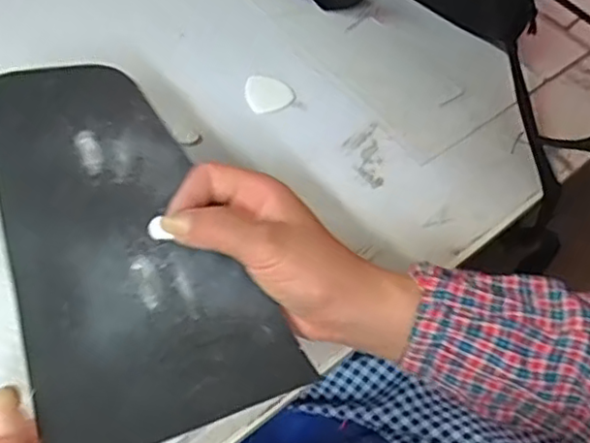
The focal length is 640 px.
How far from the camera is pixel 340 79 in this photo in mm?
581

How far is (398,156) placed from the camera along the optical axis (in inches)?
21.32

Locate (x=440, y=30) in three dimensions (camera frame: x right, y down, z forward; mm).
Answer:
(141, -186, 649)

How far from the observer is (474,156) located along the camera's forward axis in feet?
1.825

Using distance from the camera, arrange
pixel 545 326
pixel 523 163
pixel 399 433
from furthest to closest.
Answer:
1. pixel 523 163
2. pixel 399 433
3. pixel 545 326

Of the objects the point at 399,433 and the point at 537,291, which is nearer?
the point at 537,291

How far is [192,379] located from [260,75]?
33.8cm

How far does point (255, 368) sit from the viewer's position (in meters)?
0.325

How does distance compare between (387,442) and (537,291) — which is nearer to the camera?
(537,291)

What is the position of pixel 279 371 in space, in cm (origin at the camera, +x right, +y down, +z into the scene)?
(-0.8, 7.8, 33.0)

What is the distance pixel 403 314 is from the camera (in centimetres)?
35.2

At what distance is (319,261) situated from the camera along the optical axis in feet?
1.112

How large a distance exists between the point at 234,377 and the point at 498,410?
0.523ft

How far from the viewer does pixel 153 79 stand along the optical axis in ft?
1.837

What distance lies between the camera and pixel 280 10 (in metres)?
0.621

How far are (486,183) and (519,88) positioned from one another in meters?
0.107

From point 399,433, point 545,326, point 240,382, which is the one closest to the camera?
point 240,382

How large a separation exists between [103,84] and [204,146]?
0.126m

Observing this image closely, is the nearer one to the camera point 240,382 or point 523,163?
point 240,382

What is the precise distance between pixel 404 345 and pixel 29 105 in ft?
0.848

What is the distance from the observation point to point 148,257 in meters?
0.340

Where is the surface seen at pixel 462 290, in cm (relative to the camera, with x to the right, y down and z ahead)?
(9.1, 3.8, 35.7)
